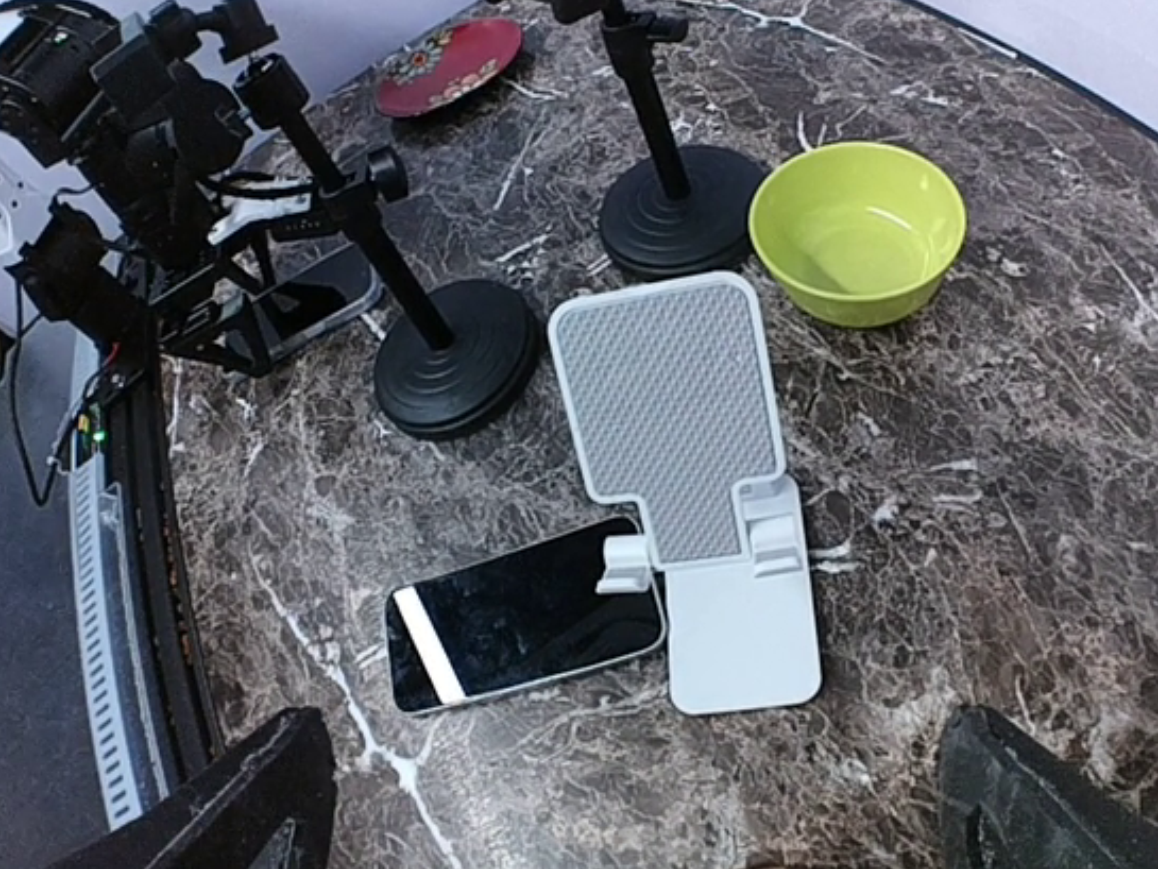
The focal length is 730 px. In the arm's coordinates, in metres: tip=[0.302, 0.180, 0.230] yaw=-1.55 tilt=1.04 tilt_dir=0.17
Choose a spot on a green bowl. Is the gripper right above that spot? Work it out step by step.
Green bowl: pixel (857, 224)
Where the gripper would land: (767, 791)
Gap right in the image ≈ 0.080 m
Gap up in the image ≈ 0.289 m
Image right, in the arm's axes = (cos(yaw), sin(yaw)) = (cos(-1.55), sin(-1.55)) = (0.021, -1.000)
Image up, in the arm's axes = (-sin(yaw), cos(yaw)) = (1.000, 0.021)
Move = gap right · image right + gap up · image up = 0.080 · (0.021, -1.000) + 0.289 · (1.000, 0.021) = (0.291, -0.074) m
Goal = tip + move = (0.302, 0.180) + (0.291, -0.074) = (0.593, 0.106) m
Length of the move = √(0.291² + (-0.074)²) = 0.300 m
Lined up (within 0.02 m)? 0.300 ≥ 0.02, so no
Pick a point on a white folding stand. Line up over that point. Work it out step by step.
White folding stand: pixel (663, 366)
Where the gripper would land: (767, 791)
Gap right in the image ≈ -0.011 m
Gap up in the image ≈ 0.120 m
Image right, in the arm's axes = (cos(yaw), sin(yaw)) = (cos(-1.55), sin(-1.55)) = (0.021, -1.000)
Image up, in the arm's axes = (-sin(yaw), cos(yaw)) = (1.000, 0.021)
Move = gap right · image right + gap up · image up = -0.011 · (0.021, -1.000) + 0.120 · (1.000, 0.021) = (0.120, 0.014) m
Goal = tip + move = (0.302, 0.180) + (0.120, 0.014) = (0.422, 0.194) m
Length of the move = √(0.120² + 0.014²) = 0.121 m
Lined up before the move (within 0.02 m)? 0.121 ≥ 0.02, so no
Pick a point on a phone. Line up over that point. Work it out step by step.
Phone: pixel (517, 621)
Where the gripper would land: (767, 791)
Gap right in the image ≈ -0.114 m
Gap up in the image ≈ 0.083 m
Image right, in the arm's axes = (cos(yaw), sin(yaw)) = (cos(-1.55), sin(-1.55)) = (0.021, -1.000)
Image up, in the arm's axes = (-sin(yaw), cos(yaw)) = (1.000, 0.021)
Move = gap right · image right + gap up · image up = -0.114 · (0.021, -1.000) + 0.083 · (1.000, 0.021) = (0.081, 0.116) m
Goal = tip + move = (0.302, 0.180) + (0.081, 0.116) = (0.383, 0.296) m
Length of the move = √(0.081² + 0.116²) = 0.141 m
Lined up before the move (within 0.02 m)? 0.141 ≥ 0.02, so no
